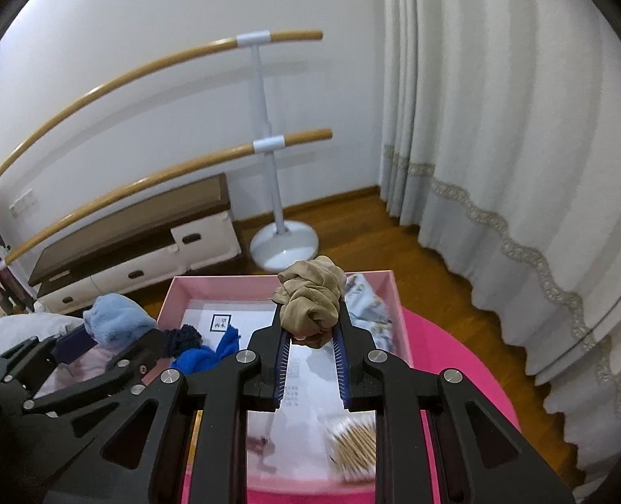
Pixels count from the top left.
Query: Is the scrunched tan fabric scrunchie at pixel (x=309, y=297) out past 8 inches from the camera?
a) Yes b) No
Result: b) No
Query: Work out whether the point at (x=111, y=165) or the point at (x=365, y=417) is the more distant one.
a) the point at (x=365, y=417) b) the point at (x=111, y=165)
Result: b) the point at (x=111, y=165)
Query: So how far away from us is the point at (x=132, y=216) in this picture?
a) 95.4 inches b) 24.2 inches c) 48.1 inches d) 189.4 inches
Result: c) 48.1 inches
